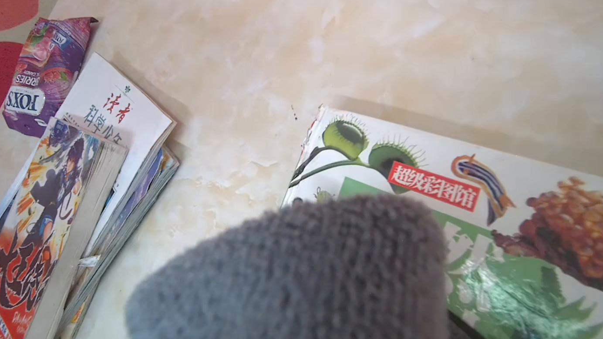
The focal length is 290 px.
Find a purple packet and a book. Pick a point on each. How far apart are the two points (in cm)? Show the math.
Purple packet: at (50, 60), depth ≈ 38.7 cm
Book: at (71, 175), depth ≈ 28.7 cm
Gap across the image ≈ 17.2 cm
Depth gap = 38.7 - 28.7 = 10.0 cm
Distance = √(gap across the image² + depth gap²) = √(17.2² + 10.0²) = 19.9 cm
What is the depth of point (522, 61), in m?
0.188
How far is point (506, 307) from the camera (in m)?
0.140
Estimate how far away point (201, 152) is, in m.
0.278
